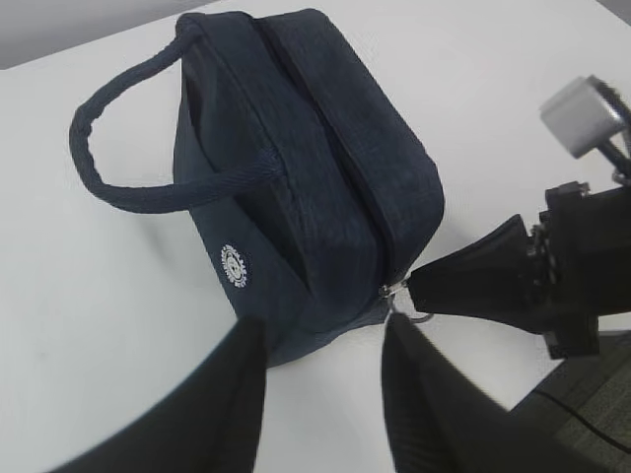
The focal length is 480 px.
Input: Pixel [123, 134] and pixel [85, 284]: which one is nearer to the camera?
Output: Pixel [85, 284]
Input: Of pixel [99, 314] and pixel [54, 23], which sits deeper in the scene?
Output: Pixel [54, 23]
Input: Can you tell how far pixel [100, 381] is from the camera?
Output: 368 mm
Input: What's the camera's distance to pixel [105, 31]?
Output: 574 mm
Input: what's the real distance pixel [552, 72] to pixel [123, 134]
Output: 507 mm
